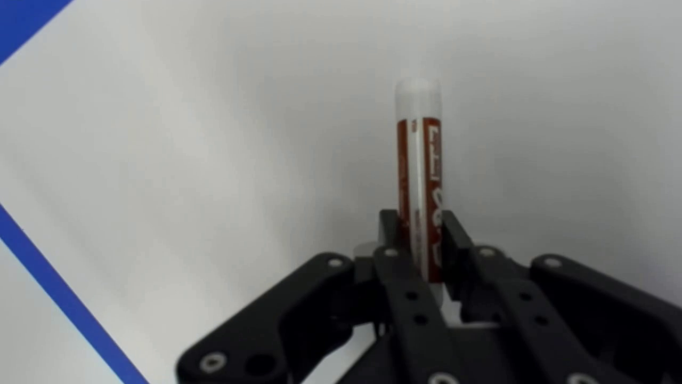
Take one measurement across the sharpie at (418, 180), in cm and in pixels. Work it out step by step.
Actual size ≈ 1.7 cm
Endpoints: (398, 180), (442, 180)
Size in the image = 442 − 398 = 44 px
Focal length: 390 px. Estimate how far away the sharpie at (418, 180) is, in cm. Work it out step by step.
Depth = focal length × actual size ÷ size in the image = 390 × 1.7 ÷ 44 = 15.1 cm
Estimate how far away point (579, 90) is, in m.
0.156
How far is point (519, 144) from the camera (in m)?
0.169
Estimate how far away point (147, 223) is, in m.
0.234
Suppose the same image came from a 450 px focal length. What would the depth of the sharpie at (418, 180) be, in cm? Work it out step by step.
Depth = focal length × actual size ÷ size in the image = 450 × 1.7 ÷ 44 = 17.4 cm
